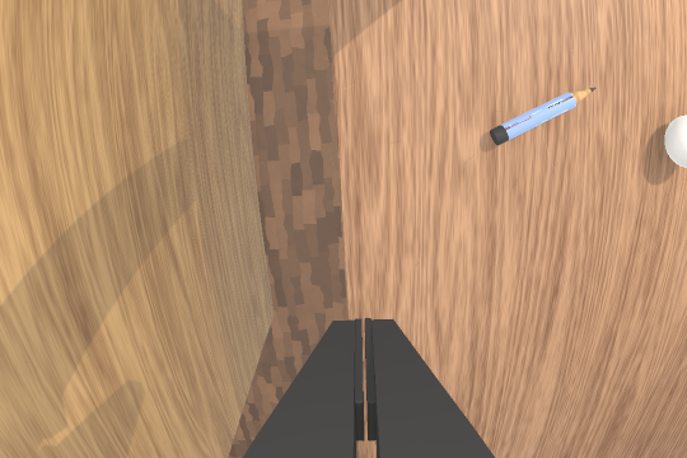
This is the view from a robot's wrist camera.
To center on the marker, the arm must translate right.
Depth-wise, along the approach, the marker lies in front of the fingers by 24.9 cm.
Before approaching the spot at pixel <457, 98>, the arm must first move 8.9 cm right and 6.9 cm up.
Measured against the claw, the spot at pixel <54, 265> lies left.
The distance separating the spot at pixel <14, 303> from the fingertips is 36.8 cm.
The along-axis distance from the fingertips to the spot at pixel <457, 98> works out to 26.5 cm.
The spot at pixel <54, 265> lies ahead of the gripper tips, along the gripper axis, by 21.7 cm.
